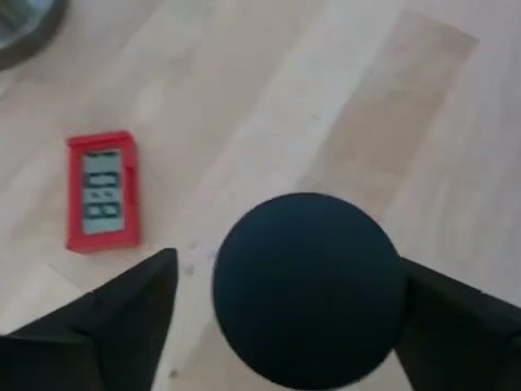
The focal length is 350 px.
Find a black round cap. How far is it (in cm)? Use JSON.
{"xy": [309, 277], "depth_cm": 7.7}
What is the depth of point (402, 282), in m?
0.076
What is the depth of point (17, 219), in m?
0.191
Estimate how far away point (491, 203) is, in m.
0.181
